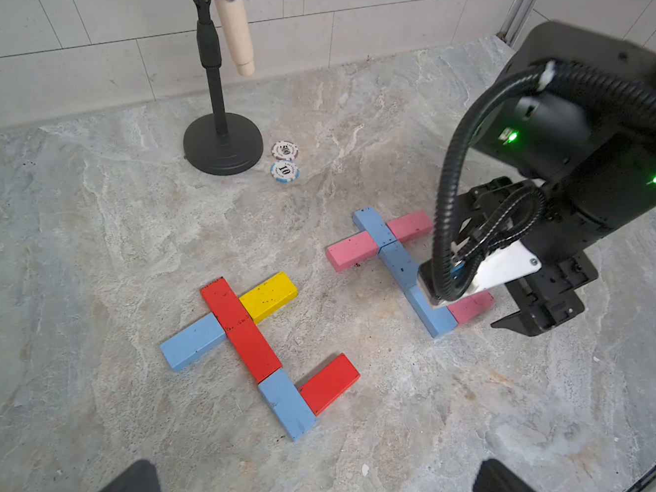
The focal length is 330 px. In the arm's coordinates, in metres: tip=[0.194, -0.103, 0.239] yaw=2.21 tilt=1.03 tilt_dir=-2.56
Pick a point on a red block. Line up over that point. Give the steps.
Red block: at (327, 386)
Where the gripper would land: (291, 490)
Error right in the picture ≈ 0.031 m
Error up in the picture ≈ 0.084 m
Picture right, in the arm's axes = (cos(yaw), sin(yaw)) = (cos(2.21), sin(2.21)) = (-0.597, 0.803)
Picture up, in the arm's axes = (-sin(yaw), cos(yaw)) = (-0.803, -0.597)
Move = error right · picture right + error up · picture up = 0.031 · (-0.597, 0.803) + 0.084 · (-0.803, -0.597) = (-0.086, -0.025) m
Goal = tip + move = (0.194, -0.103) + (-0.086, -0.025) = (0.108, -0.128) m
Length of the move = √((-0.086)² + (-0.025)²) = 0.090 m
Already lined up (within 0.02 m)? 0.090 ≥ 0.02, so no
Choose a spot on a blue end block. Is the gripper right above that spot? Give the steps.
Blue end block: at (293, 412)
Where the gripper would land: (291, 490)
Error right in the picture ≈ -0.001 m
Error up in the picture ≈ 0.059 m
Picture right, in the arm's axes = (cos(yaw), sin(yaw)) = (cos(2.21), sin(2.21)) = (-0.597, 0.803)
Picture up, in the arm's axes = (-sin(yaw), cos(yaw)) = (-0.803, -0.597)
Move = error right · picture right + error up · picture up = -0.001 · (-0.597, 0.803) + 0.059 · (-0.803, -0.597) = (-0.047, -0.036) m
Goal = tip + move = (0.194, -0.103) + (-0.047, -0.036) = (0.147, -0.139) m
Length of the move = √((-0.047)² + (-0.036)²) = 0.059 m
Lined up (within 0.02 m)? 0.059 ≥ 0.02, so no
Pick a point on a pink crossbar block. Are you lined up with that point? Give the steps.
Pink crossbar block: at (353, 249)
Where the gripper would land: (291, 490)
Error right in the picture ≈ 0.065 m
Error up in the picture ≈ 0.240 m
Picture right, in the arm's axes = (cos(yaw), sin(yaw)) = (cos(2.21), sin(2.21)) = (-0.597, 0.803)
Picture up, in the arm's axes = (-sin(yaw), cos(yaw)) = (-0.803, -0.597)
Move = error right · picture right + error up · picture up = 0.065 · (-0.597, 0.803) + 0.240 · (-0.803, -0.597) = (-0.232, -0.091) m
Goal = tip + move = (0.194, -0.103) + (-0.232, -0.091) = (-0.038, -0.194) m
Length of the move = √((-0.232)² + (-0.091)²) = 0.249 m
Lined up (within 0.02 m)? 0.249 ≥ 0.02, so no
